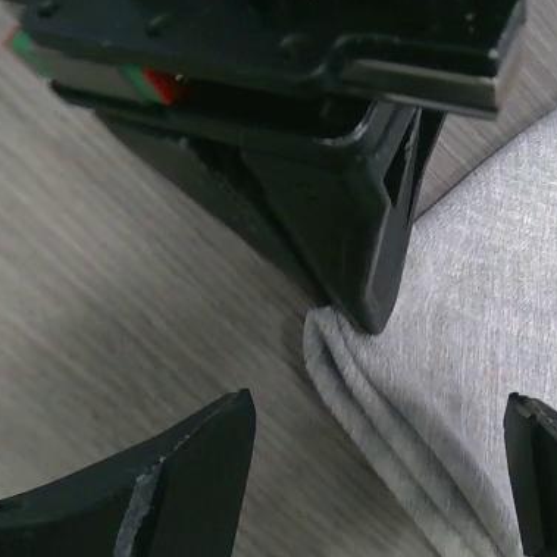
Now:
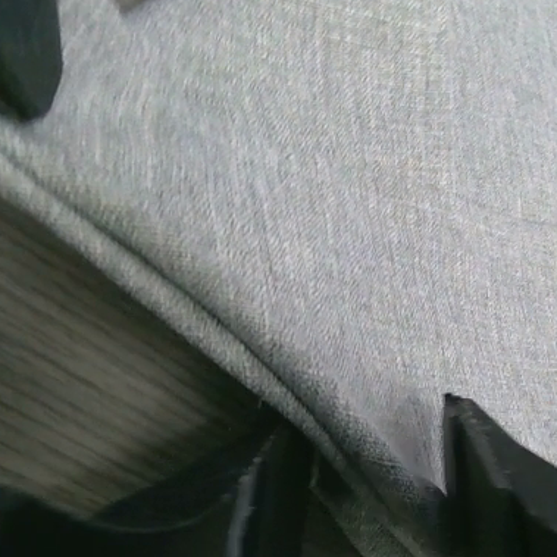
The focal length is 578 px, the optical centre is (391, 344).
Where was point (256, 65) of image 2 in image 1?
[519, 238]
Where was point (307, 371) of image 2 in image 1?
moved
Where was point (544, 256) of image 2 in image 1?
out of view
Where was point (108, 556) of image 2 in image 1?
on the gripper
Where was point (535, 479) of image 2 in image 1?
on the gripper
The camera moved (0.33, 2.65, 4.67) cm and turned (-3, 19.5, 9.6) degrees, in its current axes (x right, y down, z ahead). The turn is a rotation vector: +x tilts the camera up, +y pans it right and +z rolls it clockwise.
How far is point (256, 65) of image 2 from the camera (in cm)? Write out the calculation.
In image 1: (519, 238)
Lens distortion: small
With the camera's turn undone = (519, 238) rotated by (3, -19.5, -9.6) degrees = (299, 204)
Parallax in y = 204 − 65 = 139 px
Pixels from centre = 204 − 344 = -140 px
Depth = (focal length × move down − pixels from centre × move ahead) / parallax = (578 × 2.65 − (-140) × 4.67) / 139 = (1531.7 − (-653.8)) / 139 = 2185.5 / 139 = 15.7 cm
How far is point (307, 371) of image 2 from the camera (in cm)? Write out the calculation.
In image 1: it moved, so can't triangulate
Depth ≈ 13.5 cm
